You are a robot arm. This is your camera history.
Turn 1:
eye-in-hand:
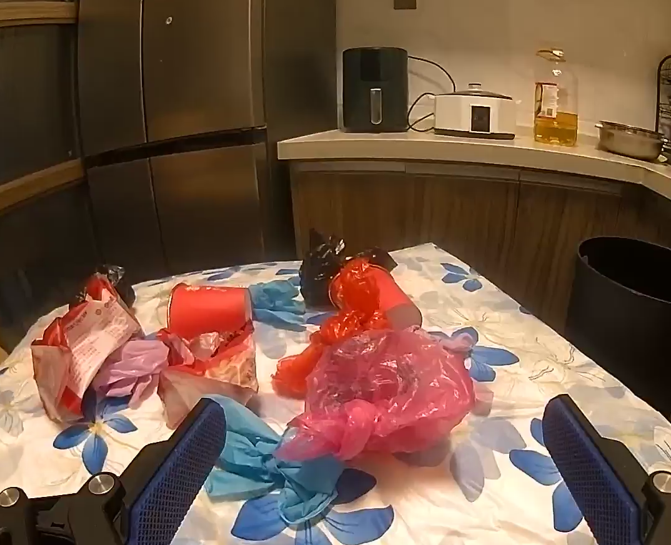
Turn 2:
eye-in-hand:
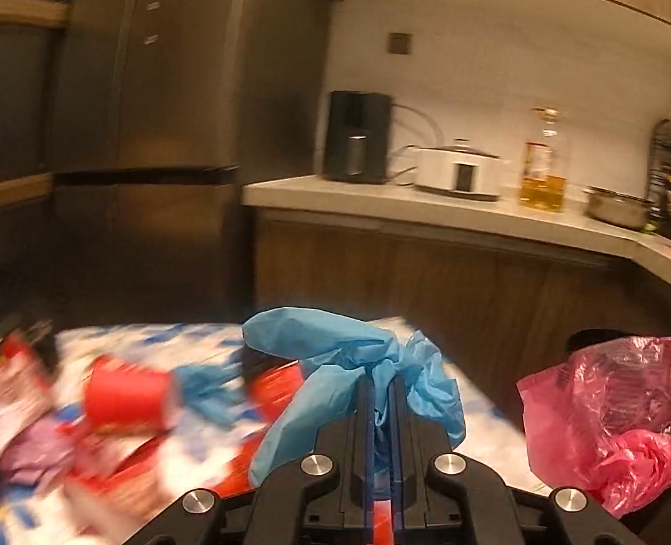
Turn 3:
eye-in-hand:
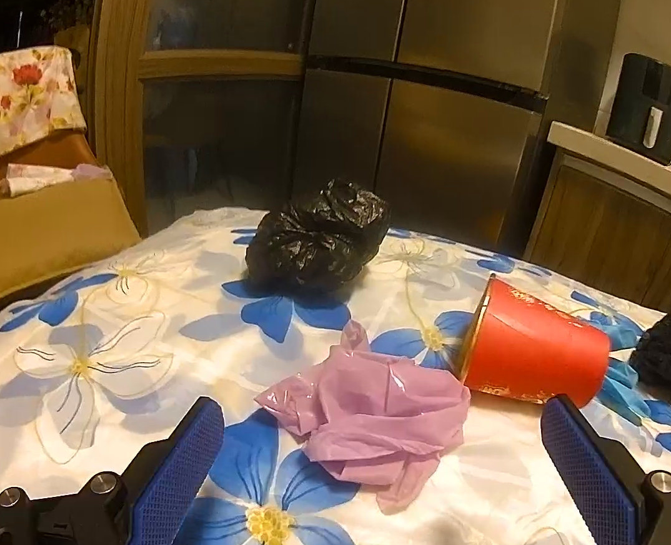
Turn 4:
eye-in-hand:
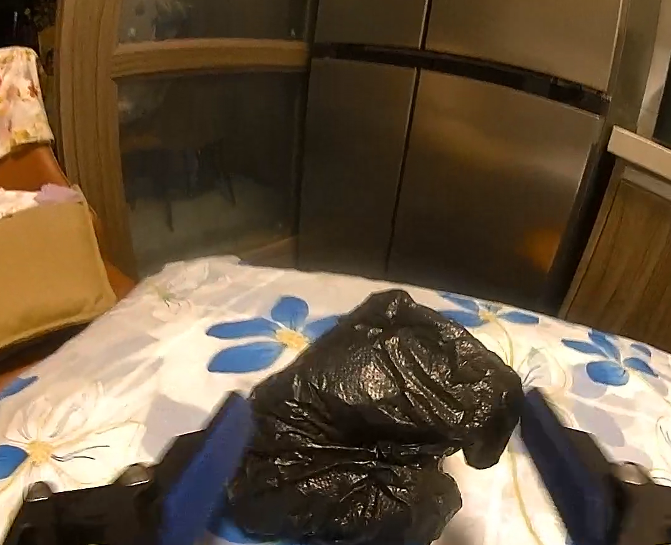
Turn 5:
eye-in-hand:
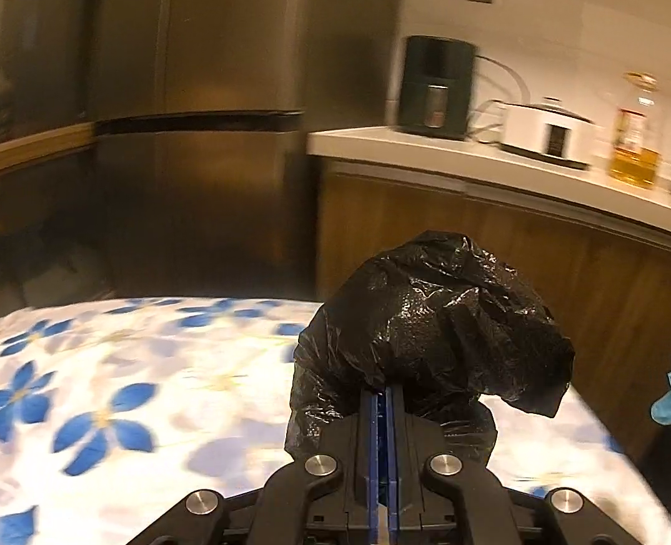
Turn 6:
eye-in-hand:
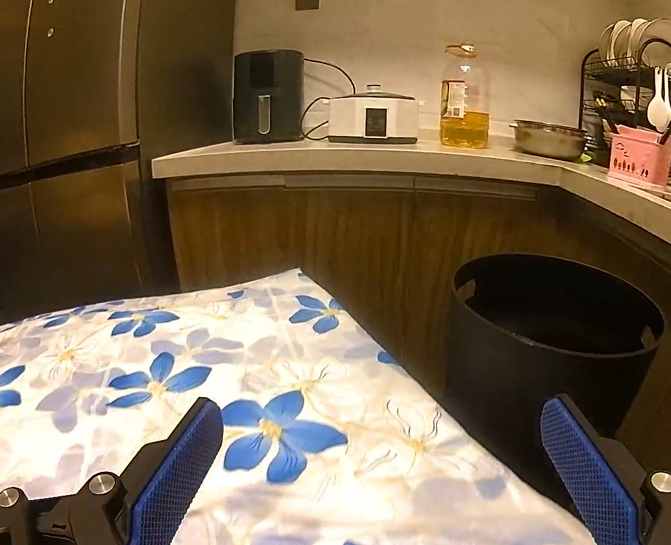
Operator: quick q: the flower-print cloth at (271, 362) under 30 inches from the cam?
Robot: Yes.
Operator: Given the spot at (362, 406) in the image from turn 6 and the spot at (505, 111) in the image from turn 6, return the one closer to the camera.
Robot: spot at (362, 406) in the image from turn 6
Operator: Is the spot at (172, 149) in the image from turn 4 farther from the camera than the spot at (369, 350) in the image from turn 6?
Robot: Yes.
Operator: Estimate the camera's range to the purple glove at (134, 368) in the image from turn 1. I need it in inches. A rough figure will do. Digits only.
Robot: 13
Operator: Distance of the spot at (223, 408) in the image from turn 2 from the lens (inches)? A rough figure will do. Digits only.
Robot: 14
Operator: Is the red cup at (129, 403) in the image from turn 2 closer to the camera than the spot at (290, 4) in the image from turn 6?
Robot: Yes.
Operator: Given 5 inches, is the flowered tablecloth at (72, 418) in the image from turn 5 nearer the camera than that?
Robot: No.
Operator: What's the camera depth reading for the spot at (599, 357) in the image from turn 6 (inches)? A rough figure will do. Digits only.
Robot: 9
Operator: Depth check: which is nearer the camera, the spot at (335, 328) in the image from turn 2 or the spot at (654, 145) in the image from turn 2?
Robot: spot at (335, 328) in the image from turn 2
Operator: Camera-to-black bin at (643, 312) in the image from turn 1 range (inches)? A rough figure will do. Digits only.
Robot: 12
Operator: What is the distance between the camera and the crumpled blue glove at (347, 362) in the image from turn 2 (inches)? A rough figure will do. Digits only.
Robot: 5
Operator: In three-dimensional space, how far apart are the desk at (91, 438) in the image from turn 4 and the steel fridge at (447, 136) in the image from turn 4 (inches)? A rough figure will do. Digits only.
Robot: 28
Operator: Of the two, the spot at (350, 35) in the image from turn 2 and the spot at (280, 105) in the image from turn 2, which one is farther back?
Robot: spot at (350, 35) in the image from turn 2
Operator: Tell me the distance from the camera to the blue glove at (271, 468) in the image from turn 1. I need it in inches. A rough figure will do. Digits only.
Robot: 9
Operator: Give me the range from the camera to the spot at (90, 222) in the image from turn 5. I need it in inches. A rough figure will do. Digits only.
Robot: 44
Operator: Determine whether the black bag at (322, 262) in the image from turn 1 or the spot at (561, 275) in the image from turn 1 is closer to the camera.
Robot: black bag at (322, 262) in the image from turn 1
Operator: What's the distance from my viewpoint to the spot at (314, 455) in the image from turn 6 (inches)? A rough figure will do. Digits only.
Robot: 10
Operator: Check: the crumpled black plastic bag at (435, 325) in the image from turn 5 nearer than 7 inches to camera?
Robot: Yes.
